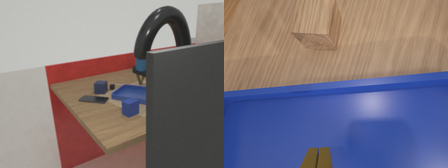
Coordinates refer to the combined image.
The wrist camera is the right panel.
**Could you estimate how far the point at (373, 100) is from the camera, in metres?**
0.150 m

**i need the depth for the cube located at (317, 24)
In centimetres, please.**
14.2 cm

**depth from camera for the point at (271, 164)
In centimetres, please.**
15.8 cm

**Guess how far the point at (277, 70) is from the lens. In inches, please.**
7.0 in

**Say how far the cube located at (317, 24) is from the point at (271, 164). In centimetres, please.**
12.8 cm

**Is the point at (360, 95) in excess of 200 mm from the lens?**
nope

